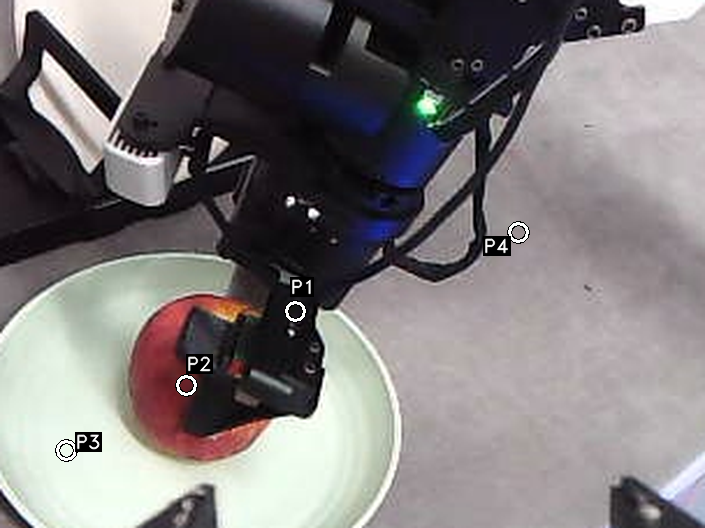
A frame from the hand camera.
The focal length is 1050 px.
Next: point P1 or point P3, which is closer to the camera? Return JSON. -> {"result": "point P1"}
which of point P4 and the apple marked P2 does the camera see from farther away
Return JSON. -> {"result": "point P4"}
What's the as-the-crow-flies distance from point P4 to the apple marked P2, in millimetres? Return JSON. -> {"result_mm": 300}
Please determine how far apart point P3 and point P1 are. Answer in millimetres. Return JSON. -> {"result_mm": 147}
